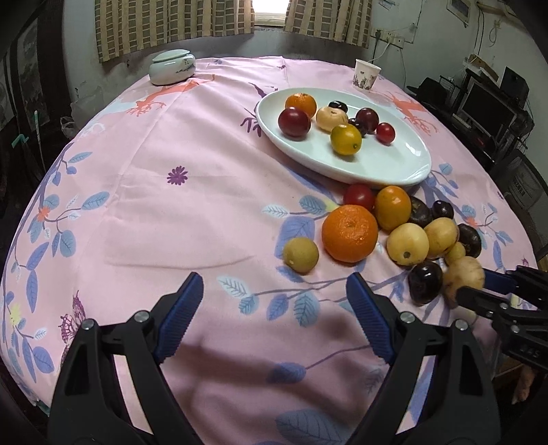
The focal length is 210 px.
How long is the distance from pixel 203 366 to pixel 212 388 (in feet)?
0.05

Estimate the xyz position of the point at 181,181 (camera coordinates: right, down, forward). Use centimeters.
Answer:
(-9.8, -3.7, 20.5)

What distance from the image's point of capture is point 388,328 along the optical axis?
6.6cm

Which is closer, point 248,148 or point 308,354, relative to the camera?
point 308,354

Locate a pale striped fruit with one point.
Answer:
(464, 276)

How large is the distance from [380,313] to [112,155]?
0.34m

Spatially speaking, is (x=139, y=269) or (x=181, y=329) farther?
(x=139, y=269)

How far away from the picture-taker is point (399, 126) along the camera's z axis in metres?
0.29

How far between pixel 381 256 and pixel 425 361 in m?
0.10

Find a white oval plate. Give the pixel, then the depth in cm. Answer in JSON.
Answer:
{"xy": [377, 161], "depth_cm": 24.8}

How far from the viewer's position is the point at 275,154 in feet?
0.78

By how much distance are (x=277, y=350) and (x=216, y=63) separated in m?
0.76

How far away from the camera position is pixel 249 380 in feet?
0.32

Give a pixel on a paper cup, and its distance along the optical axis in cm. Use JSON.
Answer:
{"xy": [366, 75], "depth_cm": 41.3}

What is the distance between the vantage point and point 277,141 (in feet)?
0.67

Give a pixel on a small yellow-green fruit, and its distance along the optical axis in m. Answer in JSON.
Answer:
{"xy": [300, 255], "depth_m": 0.145}

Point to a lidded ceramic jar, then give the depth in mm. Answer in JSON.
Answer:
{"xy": [172, 67], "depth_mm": 392}

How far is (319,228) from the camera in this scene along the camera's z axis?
181mm

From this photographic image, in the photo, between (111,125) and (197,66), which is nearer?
(111,125)

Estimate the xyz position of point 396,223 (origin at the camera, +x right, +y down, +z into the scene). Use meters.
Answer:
(0.108, 0.005, 0.164)

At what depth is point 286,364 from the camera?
106mm

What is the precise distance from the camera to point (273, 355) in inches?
4.45
